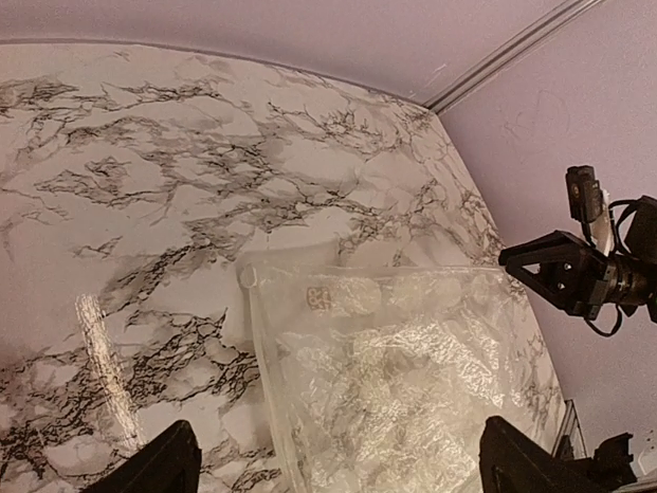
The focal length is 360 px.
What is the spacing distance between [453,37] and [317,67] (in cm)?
25.2

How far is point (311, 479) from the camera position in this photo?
22.1 cm

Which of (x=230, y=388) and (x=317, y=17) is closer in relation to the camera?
(x=230, y=388)

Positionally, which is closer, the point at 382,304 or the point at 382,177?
the point at 382,304

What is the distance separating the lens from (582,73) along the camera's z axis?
1.691 feet

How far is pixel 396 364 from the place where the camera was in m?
0.325

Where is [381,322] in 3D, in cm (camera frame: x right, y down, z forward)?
(5.1, 7.3, 33.7)

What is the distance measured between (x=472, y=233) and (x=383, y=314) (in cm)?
30.2

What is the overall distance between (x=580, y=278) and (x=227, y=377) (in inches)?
12.73

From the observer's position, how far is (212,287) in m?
0.244

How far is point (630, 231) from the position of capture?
0.970ft

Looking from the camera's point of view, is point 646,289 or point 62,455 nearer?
point 62,455

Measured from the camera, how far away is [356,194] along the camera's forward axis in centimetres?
39.7

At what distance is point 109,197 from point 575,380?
2.783 feet

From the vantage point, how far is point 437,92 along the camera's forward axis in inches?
26.96

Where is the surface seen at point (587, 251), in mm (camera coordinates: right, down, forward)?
(247, 3, 279)

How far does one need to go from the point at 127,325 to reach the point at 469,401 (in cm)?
36.8

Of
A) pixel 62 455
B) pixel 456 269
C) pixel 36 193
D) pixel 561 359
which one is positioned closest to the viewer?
pixel 62 455

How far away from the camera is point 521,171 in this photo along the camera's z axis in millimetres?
640

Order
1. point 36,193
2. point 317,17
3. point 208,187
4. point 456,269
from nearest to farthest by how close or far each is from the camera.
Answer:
point 36,193
point 208,187
point 317,17
point 456,269

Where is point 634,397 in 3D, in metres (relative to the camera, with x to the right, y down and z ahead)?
(0.640, 0.311, 0.508)

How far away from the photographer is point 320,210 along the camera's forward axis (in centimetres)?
34.8

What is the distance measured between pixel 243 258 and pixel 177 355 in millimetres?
93
